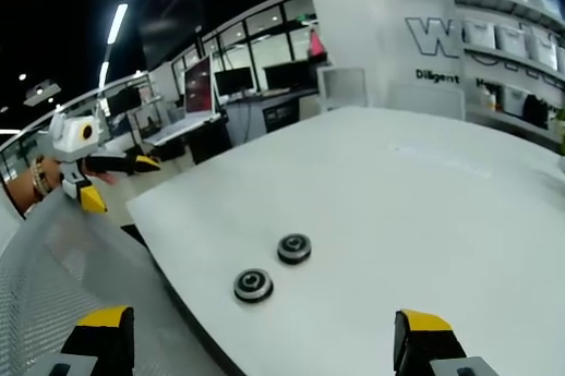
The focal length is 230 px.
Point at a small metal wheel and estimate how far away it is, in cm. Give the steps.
Location: (253, 286)
Edges: (233, 286), (272, 286)
Size in the image = 272 - 233 = 39 px
Actual size ≈ 4.3 cm
Distance = focal length * actual size / size in the image = 230 * 4.3 / 39 = 25.4 cm
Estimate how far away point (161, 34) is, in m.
0.66
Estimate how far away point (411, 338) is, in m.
0.06
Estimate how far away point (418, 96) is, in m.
1.01
